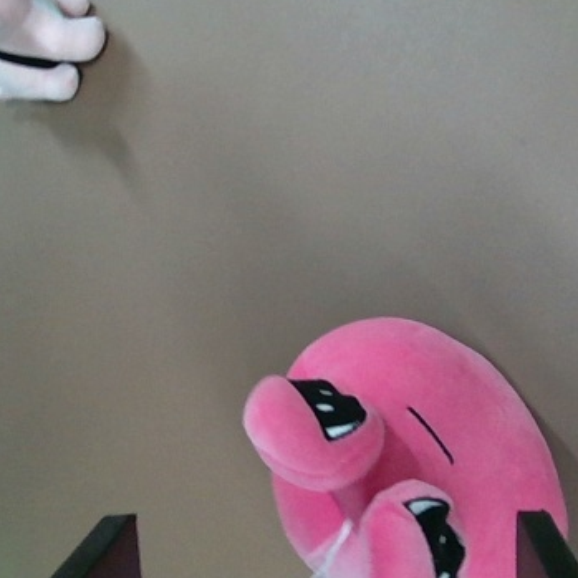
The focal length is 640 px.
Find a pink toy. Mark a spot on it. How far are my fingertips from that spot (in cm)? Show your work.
Where the fingertips would meet: at (327, 522), depth ≈ 16.4 cm
Pink toy: at (404, 452), depth ≈ 29.0 cm
Forward = object depth - fingertip depth = 29.0 - 16.4 = 12.6 cm
Right of the fingertips ≈ 2.7 cm
Down from the fingertips ≈ 1.4 cm
Distance = √(forward² + right² + down²) = √(12.6² + 2.7² + 1.4²) = 13.0 cm
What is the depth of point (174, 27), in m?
0.589
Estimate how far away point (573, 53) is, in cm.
42.6
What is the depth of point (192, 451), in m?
0.526
